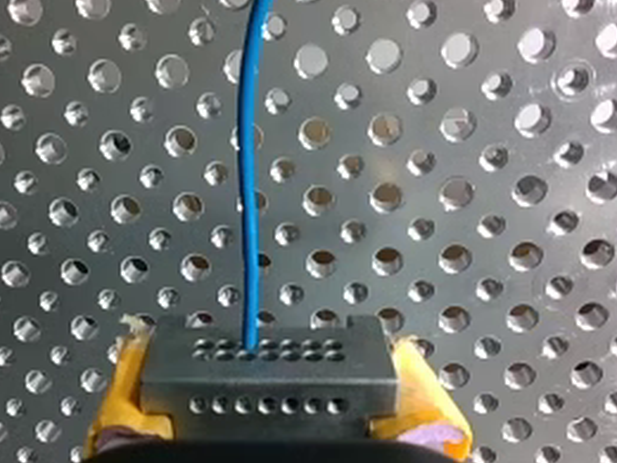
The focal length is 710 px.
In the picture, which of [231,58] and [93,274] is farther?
[93,274]

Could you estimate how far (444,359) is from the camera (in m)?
0.23

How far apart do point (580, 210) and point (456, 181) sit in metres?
0.04

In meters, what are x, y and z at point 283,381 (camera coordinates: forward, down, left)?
(0.112, 0.024, 0.004)

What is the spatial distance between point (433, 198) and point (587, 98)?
4.8 cm

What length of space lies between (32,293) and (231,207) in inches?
2.89

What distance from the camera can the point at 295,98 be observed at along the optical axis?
0.21 meters

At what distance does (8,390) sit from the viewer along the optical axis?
0.790 feet

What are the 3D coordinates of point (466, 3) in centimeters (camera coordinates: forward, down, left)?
(19.8, -6.0, -4.2)

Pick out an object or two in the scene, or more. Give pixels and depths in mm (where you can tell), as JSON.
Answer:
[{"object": "blue cable", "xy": [250, 143]}, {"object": "perforated table", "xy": [582, 203], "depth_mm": 213}, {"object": "dark grey connector", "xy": [269, 376], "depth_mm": 113}]

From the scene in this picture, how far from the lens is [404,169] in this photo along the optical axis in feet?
0.69

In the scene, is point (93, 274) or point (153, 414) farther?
point (93, 274)

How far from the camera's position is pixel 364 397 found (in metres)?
0.11

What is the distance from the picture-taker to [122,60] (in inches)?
8.07

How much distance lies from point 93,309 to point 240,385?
132 millimetres

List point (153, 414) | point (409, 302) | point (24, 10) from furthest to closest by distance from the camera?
point (409, 302)
point (24, 10)
point (153, 414)

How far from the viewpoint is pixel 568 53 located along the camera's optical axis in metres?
0.20

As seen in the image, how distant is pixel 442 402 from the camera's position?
11.8cm
